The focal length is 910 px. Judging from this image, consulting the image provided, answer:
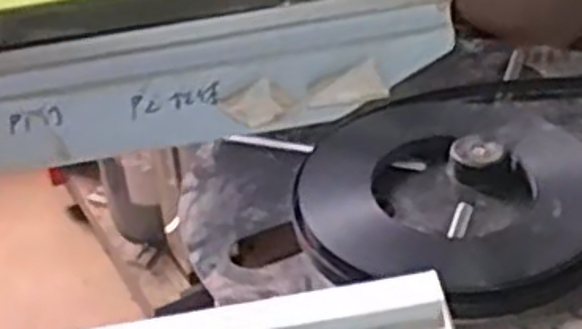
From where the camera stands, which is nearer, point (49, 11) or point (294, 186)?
point (49, 11)

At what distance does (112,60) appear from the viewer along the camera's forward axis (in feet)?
2.111

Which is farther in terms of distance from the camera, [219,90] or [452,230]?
[452,230]

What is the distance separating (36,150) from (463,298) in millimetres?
441

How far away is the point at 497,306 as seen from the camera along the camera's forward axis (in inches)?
35.99

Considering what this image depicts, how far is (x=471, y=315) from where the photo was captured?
906 mm

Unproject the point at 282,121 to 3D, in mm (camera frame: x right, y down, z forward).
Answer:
(-6, -32, 685)

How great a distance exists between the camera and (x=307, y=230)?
1081 mm

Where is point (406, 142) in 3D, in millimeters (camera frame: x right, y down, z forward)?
(150, -28, 1181)

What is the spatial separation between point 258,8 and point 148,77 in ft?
0.305

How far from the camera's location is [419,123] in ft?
3.977

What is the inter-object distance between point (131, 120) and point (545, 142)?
25.58 inches

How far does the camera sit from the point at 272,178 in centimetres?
115.3

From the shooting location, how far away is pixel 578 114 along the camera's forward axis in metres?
1.258

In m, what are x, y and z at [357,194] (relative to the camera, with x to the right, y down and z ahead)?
(0.082, 0.037, 1.111)

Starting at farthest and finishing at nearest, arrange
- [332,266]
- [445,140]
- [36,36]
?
[445,140] → [332,266] → [36,36]

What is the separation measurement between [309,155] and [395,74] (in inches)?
19.84

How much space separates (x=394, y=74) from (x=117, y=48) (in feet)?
0.658

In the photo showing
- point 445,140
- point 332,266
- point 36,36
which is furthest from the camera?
point 445,140

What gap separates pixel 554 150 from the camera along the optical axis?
44.68 inches

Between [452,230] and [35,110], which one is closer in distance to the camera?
[35,110]

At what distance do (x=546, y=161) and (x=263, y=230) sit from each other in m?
0.357

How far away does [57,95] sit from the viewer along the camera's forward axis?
25.85 inches
